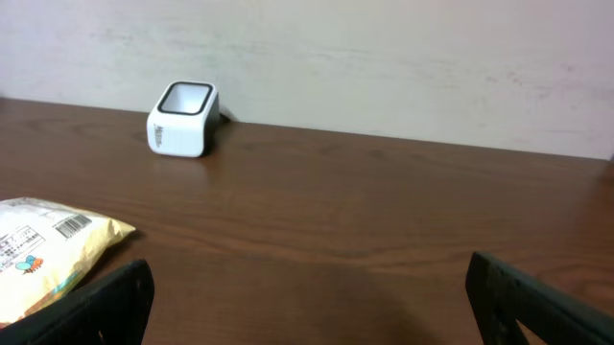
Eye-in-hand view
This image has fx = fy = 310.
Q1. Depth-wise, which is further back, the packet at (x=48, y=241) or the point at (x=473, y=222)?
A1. It would be the point at (x=473, y=222).

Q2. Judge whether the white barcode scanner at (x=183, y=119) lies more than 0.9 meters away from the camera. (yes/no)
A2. No.

